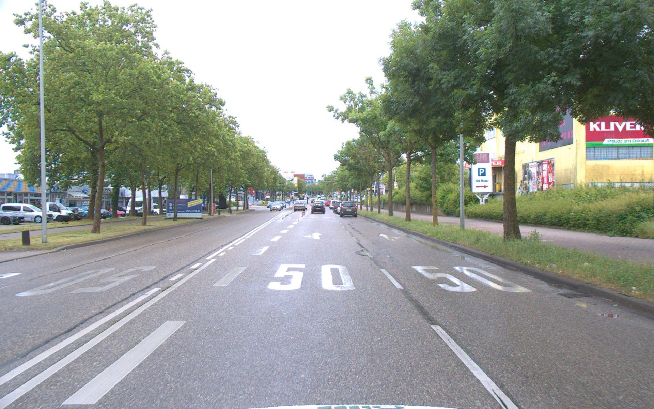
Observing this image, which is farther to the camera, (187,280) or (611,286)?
(187,280)

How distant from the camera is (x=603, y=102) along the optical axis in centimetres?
1441

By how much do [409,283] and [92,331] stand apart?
19.2 feet

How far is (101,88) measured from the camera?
25.7 m

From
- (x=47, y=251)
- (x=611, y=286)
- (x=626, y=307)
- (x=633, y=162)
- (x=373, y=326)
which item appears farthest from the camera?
(x=633, y=162)

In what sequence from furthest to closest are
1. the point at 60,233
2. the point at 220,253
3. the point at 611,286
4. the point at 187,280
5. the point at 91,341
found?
the point at 60,233 > the point at 220,253 > the point at 187,280 > the point at 611,286 > the point at 91,341

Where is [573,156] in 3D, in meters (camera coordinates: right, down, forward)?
(20.76, -3.68, 47.36)

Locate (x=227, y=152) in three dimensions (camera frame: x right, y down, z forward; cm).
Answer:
(-980, -431, 5157)

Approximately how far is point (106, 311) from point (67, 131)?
1043 inches

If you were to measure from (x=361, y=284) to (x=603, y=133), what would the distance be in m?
42.7

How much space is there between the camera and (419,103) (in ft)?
61.0

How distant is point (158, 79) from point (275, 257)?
17455mm

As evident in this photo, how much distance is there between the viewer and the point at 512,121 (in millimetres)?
14224

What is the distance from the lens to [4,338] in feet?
20.8

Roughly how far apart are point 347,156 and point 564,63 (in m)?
50.0

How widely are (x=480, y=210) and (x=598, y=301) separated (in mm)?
31088

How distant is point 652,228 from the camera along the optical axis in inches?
757

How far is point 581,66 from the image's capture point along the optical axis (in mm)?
13435

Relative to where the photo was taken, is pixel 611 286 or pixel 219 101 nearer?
pixel 611 286

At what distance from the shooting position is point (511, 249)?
14.9 metres

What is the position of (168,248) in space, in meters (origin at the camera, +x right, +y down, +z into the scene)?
(-5.65, 1.56, 18.91)

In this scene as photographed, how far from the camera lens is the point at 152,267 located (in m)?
13.2

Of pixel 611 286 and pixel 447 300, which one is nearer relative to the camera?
pixel 447 300
